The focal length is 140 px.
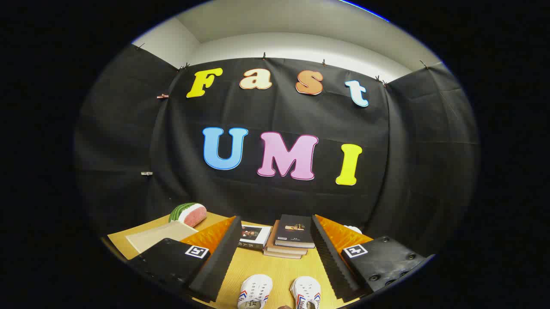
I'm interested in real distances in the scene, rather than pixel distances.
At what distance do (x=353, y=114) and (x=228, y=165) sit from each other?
3.221 ft

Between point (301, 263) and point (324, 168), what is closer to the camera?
point (301, 263)

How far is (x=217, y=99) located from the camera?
91.3 cm

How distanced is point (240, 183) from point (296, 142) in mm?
486

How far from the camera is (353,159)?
87.7cm

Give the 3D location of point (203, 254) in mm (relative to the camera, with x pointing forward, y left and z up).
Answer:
(58, 46, -66)

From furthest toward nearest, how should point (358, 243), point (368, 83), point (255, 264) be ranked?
1. point (368, 83)
2. point (255, 264)
3. point (358, 243)

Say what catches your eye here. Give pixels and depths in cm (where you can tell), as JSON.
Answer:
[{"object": "light wooden tabletop", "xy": [275, 270]}, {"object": "smaller picture-covered book", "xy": [254, 236], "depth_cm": 54.3}, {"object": "plush watermelon slice", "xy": [188, 213], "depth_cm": 56.4}, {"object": "pale flat mat", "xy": [159, 236]}]

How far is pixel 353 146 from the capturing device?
0.873m

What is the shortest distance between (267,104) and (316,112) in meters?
0.339

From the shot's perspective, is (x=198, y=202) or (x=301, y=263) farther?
(x=198, y=202)

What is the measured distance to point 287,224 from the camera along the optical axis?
60.5 cm

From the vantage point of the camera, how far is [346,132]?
87.2cm

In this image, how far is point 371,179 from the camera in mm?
874

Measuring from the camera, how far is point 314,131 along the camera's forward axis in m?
0.884

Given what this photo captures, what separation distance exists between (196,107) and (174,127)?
262mm

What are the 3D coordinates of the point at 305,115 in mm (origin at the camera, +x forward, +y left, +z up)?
(884, -180, 339)

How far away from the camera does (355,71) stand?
850 millimetres
